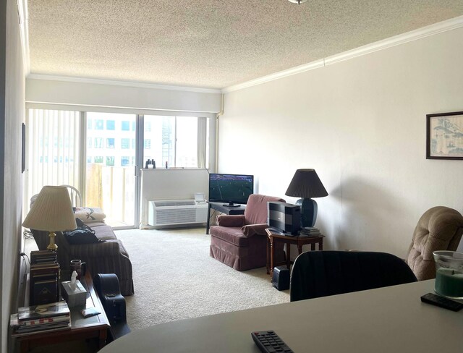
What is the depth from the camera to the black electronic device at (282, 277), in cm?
422.3
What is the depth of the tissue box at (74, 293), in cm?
264.5
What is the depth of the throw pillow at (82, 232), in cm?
368.6
